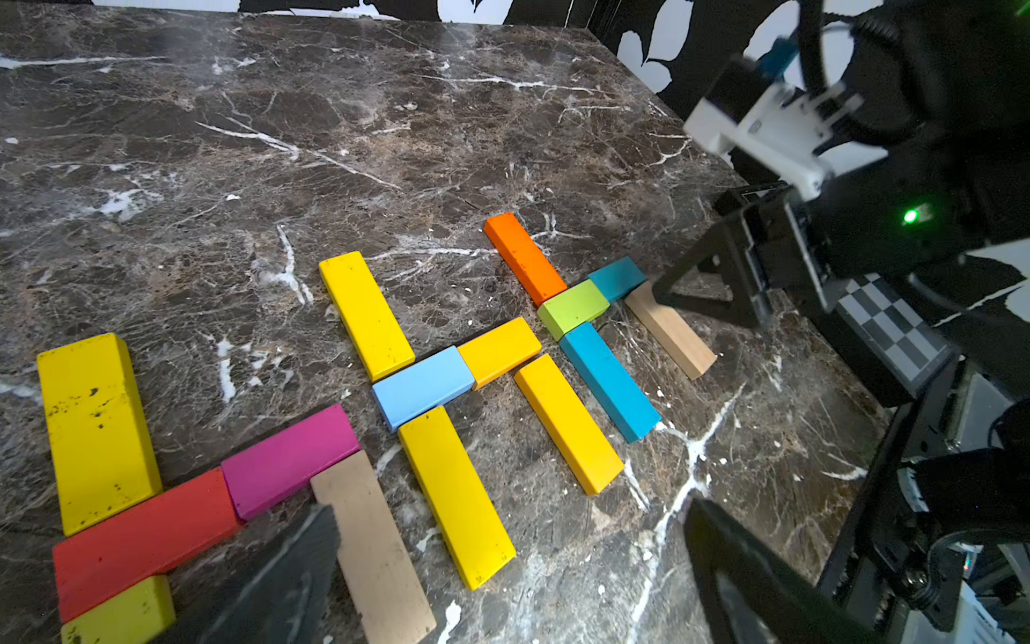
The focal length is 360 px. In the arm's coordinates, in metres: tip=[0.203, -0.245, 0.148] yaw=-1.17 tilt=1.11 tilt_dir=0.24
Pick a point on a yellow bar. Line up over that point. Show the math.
Yellow bar: pixel (454, 495)
Spot straight below the gripper: (433, 553)
Error right in the picture ~ 0.007 m
Error up in the picture ~ 0.025 m
Picture right, in the arm's axes = (cos(yaw), sin(yaw)) = (cos(-1.17), sin(-1.17)) = (0.390, -0.921)
Picture up, in the arm's axes = (-sin(yaw), cos(yaw)) = (0.921, 0.390)
Move = error right * picture right + error up * picture up = 0.007 * (0.390, -0.921) + 0.025 * (0.921, 0.390) = (0.026, 0.003) m
Target = tip + move = (0.203, -0.245) + (0.026, 0.003) = (0.229, -0.242) m
Distance to move = sqrt(0.026**2 + 0.003**2) = 0.026 m
Lined up to begin with (within 0.02 m)? 0.026 >= 0.02, so no
